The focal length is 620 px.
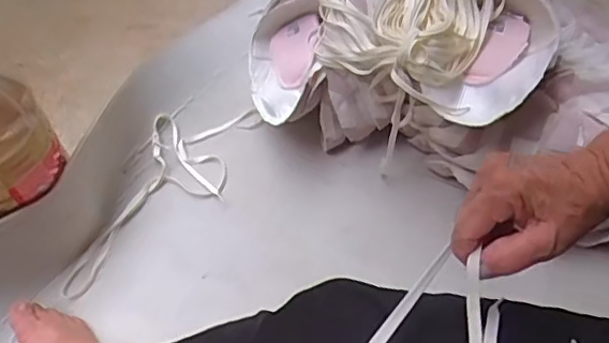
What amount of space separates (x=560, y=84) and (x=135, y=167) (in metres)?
0.63

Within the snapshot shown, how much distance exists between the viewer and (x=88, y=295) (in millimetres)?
817

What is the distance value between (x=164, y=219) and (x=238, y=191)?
11.0 cm

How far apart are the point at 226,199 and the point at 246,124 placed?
0.14 metres

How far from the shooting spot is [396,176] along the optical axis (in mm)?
900

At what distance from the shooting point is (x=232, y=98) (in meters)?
1.00

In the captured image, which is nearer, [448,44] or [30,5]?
[448,44]

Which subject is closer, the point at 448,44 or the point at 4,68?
the point at 448,44

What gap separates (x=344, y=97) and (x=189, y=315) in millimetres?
356

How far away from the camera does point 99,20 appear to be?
42.89 inches

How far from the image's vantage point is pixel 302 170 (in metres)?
0.89

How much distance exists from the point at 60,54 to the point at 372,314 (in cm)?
83.3

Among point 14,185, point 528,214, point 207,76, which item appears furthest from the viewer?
point 207,76

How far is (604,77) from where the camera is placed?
0.84 meters

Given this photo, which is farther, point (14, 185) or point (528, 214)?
point (14, 185)

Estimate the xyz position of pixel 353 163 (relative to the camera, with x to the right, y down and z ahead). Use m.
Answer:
(0.072, -0.012, 0.905)

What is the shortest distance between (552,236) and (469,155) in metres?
0.45

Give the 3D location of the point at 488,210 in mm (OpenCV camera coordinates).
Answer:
(114, 24, 377)

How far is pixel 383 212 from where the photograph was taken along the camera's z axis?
0.87 m

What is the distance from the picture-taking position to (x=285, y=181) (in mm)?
876

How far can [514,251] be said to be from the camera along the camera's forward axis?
1.245 ft

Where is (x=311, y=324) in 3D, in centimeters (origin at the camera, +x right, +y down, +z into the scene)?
(0.6, 11.7, 47.4)

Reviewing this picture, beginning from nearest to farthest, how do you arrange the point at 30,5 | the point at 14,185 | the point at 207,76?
the point at 14,185
the point at 207,76
the point at 30,5
